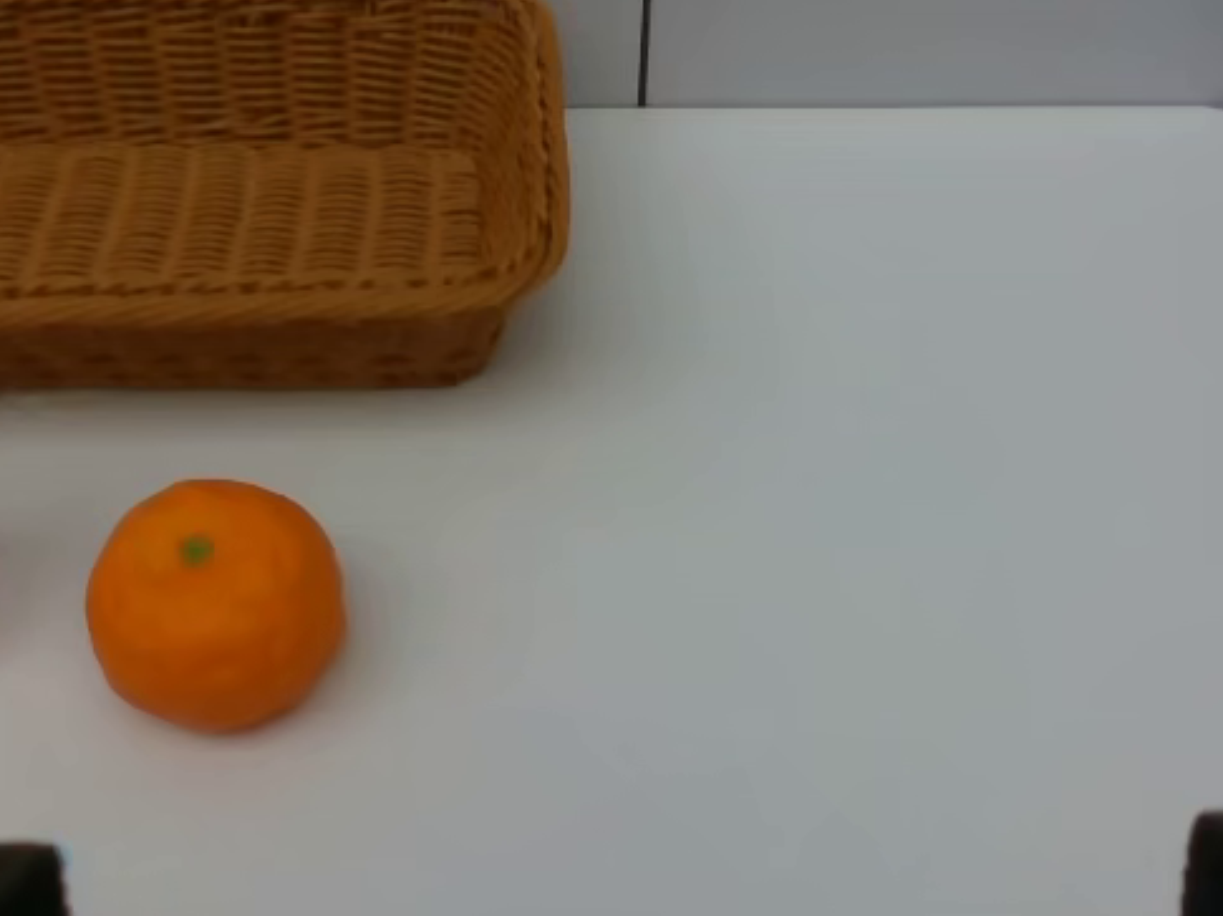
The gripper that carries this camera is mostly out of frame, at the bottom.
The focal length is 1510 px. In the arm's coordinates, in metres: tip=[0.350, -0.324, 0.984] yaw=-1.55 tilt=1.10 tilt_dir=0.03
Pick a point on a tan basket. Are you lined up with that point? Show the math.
Tan basket: pixel (175, 344)
Spot straight below the gripper: below the picture
Gap right in the picture ≈ -0.140 m
Gap up in the picture ≈ 0.321 m
Picture right, in the arm's axes = (cos(yaw), sin(yaw)) = (cos(-1.55), sin(-1.55)) = (0.021, -1.000)
Picture up, in the arm's axes = (-sin(yaw), cos(yaw)) = (1.000, 0.021)
Move = gap right * picture right + gap up * picture up = -0.140 * (0.021, -1.000) + 0.321 * (1.000, 0.021) = (0.318, 0.147) m
Goal = tip + move = (0.350, -0.324) + (0.318, 0.147) = (0.668, -0.177) m
Length of the move = sqrt(0.318^2 + 0.147^2) = 0.350 m
Lined up (within 0.02 m)? 0.350 >= 0.02, so no
